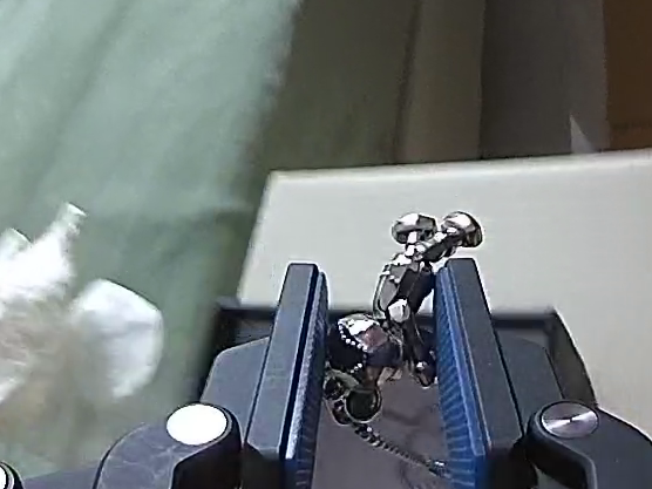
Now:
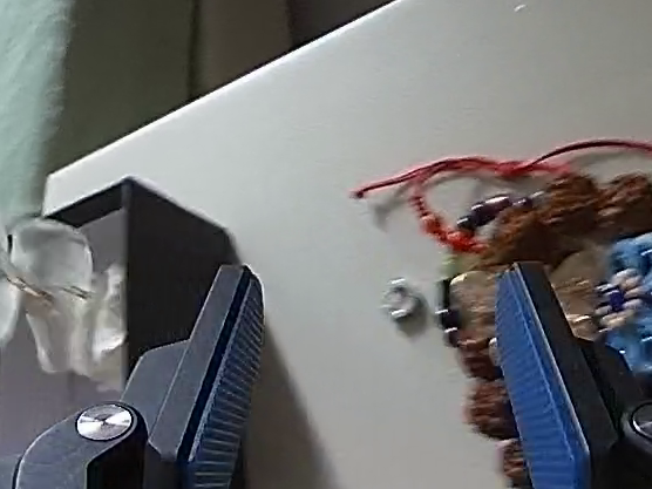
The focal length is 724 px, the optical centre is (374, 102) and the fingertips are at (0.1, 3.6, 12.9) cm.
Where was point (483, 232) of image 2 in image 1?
out of view
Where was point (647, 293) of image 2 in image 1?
out of view
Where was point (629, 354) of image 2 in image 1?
out of view
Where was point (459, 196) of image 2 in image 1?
out of view
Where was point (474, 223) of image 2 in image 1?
out of view
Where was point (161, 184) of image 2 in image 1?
[486, 251]
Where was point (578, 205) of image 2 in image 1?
out of view
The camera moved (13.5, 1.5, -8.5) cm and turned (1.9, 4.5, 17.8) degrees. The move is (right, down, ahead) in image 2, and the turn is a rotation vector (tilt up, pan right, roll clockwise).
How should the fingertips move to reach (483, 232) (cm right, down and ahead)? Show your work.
Match in image 1: out of view, so can't triangulate
Depth ≈ 22.2 cm
Right of the camera = (x - centre x) * depth / focal length = (483 - 374) * 22.2 / 724 = 3.3 cm
Down from the camera = (y - centre y) * depth / focal length = (232 - 102) * 22.2 / 724 = 4.0 cm
From the fingertips = (right, down, depth) - fingertips = (3.3, 4.0, 22.2) - (0.1, 3.6, 12.9) = (3.2, 0.4, 9.3) cm
Would closing now pinch that exact spot? no
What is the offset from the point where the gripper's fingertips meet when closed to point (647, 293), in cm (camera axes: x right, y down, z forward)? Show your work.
Match in image 1: out of view, so can't triangulate
Depth ≈ 16.3 cm
Right of the camera ≈ 6.7 cm
Down from the camera ≈ 4.7 cm
From the fingertips = (right, down, depth) - fingertips = (6.7, 4.7, 16.3) - (0.1, 3.6, 12.9) = (6.6, 1.1, 3.4) cm
Would closing now pinch that exact spot? no
